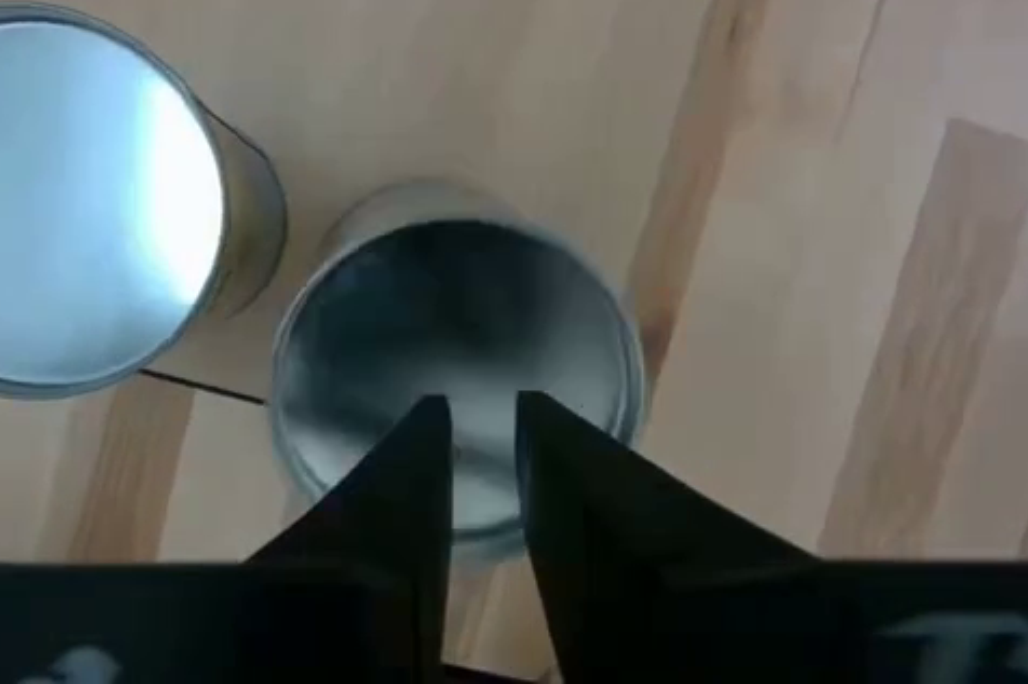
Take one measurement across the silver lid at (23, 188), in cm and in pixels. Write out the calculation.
Actual size ≈ 6.7 cm
Edge pixels: (23, 5), (23, 393)
Size in the image = 393 − 5 = 388 px
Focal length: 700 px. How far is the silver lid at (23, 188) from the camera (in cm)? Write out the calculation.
Depth = focal length × actual size ÷ size in the image = 700 × 6.7 ÷ 388 = 12.1 cm
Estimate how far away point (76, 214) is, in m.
0.123
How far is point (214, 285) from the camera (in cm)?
12.6
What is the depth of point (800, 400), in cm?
28.5
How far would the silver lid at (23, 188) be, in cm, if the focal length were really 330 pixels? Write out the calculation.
Depth = focal length × actual size ÷ size in the image = 330 × 6.7 ÷ 388 = 5.7 cm
